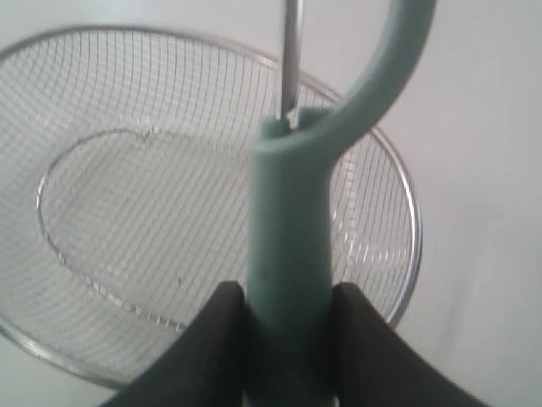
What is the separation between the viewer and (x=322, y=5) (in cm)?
43.9

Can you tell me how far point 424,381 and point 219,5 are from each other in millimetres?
426

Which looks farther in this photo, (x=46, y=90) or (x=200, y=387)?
(x=46, y=90)

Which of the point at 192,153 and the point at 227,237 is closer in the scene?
the point at 227,237

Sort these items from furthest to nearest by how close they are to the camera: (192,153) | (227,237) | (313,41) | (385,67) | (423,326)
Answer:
(313,41)
(192,153)
(227,237)
(423,326)
(385,67)

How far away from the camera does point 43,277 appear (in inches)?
12.74

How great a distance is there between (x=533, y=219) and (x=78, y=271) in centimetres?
31.6

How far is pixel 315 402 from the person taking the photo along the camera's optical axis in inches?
4.27

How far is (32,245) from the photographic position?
0.334 m

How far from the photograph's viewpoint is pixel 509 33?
42.0 centimetres

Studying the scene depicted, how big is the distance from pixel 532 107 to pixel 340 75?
0.511 ft

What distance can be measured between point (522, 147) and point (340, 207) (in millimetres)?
157

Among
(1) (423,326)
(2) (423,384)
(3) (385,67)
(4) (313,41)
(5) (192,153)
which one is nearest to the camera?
(2) (423,384)

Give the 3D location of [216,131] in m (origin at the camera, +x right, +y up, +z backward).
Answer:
(-0.041, 0.055, -0.367)

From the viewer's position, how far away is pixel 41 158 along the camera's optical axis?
362 mm

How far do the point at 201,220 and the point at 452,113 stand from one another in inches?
8.53

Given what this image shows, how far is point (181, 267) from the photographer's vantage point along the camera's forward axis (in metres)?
0.325

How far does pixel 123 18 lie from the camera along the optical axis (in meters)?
0.433

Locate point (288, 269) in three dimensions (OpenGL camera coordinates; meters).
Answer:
(0.004, -0.014, -0.105)

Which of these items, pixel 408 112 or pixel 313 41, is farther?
pixel 313 41

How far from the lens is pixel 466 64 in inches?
15.98

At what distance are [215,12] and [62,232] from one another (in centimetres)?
23.5

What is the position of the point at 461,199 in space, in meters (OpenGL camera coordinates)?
(0.139, 0.003, -0.349)
